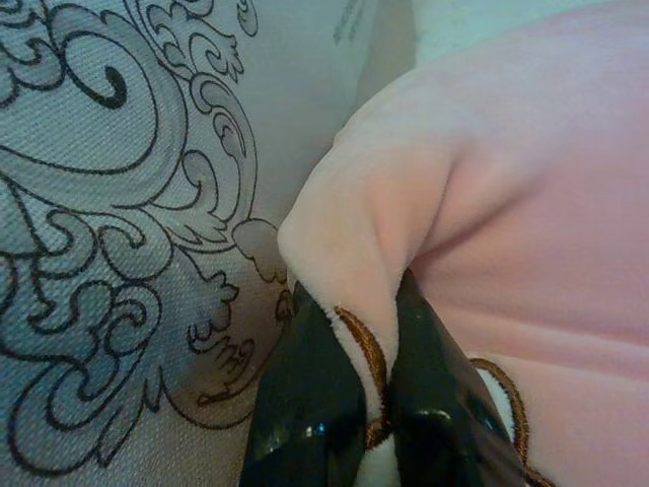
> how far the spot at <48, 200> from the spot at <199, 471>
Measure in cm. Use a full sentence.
Measured point to point, the spot at <48, 200> and the spot at <199, 471> are 6.0 centimeters apart.
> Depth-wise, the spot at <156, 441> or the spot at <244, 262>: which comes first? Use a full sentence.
Out of the spot at <156, 441> and the spot at <244, 262>, closest to the camera is the spot at <156, 441>.
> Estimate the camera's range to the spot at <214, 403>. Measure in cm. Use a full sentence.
The spot at <214, 403> is at a depth of 9.0 centimeters.
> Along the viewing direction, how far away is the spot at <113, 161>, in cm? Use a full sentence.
The spot at <113, 161> appears at a camera distance of 8.7 centimeters.
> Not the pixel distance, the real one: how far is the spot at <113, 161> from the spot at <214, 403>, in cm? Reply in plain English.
Straight-line distance, the spot at <113, 161> to the spot at <214, 403>: 5.6 centimeters.
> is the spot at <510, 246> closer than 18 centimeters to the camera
Yes
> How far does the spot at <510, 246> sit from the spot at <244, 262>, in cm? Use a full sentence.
Between the spot at <244, 262> and the spot at <510, 246>, the distance is 6.2 centimeters.
